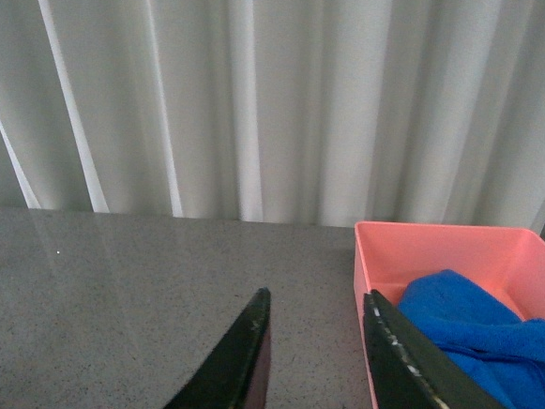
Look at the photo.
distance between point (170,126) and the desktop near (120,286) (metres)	0.277
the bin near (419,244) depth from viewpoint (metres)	0.530
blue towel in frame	yes
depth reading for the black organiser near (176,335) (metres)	not in frame
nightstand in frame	no
